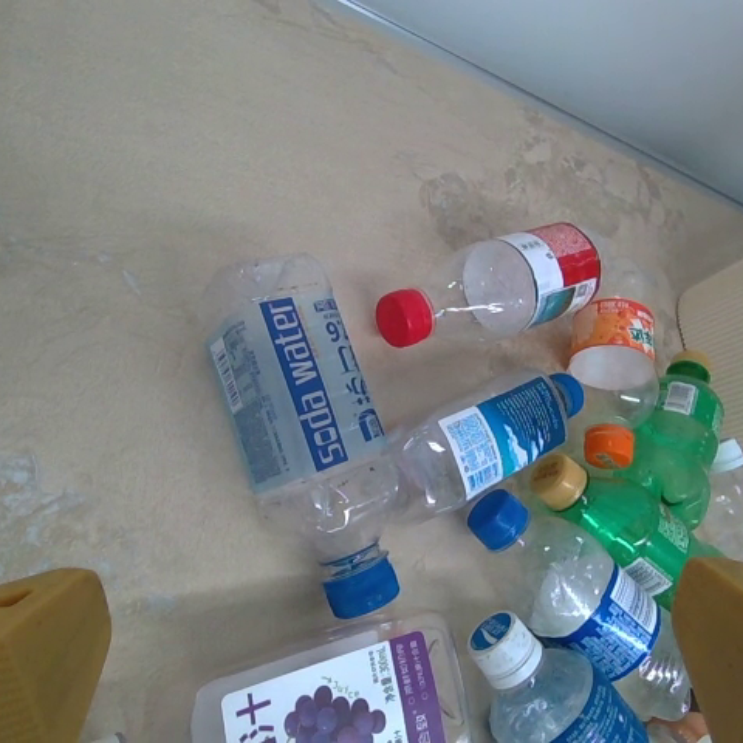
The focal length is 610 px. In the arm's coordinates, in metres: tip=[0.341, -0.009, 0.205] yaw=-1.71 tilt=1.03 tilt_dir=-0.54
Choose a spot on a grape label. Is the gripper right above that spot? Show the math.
Grape label: at (370, 695)
Spot straight below the gripper: (124, 628)
Offset right in the image ≈ 0.091 m
Offset up in the image ≈ -0.024 m
Image right, in the arm's axes = (cos(yaw), sin(yaw)) = (cos(-1.71), sin(-1.71)) = (-0.139, -0.990)
Image up, in the arm's axes = (-sin(yaw), cos(yaw)) = (0.990, -0.139)
Move = offset right * image right + offset up * image up = 0.091 * (-0.139, -0.990) + (-0.024) * (0.990, -0.139) = (-0.036, -0.087) m
New position = tip + move = (0.341, -0.009) + (-0.036, -0.087) = (0.305, -0.096) m
Distance to move = sqrt((-0.036)^2 + (-0.087)^2) = 0.094 m
Lined up (within 0.02 m)? 0.094 >= 0.02, so no
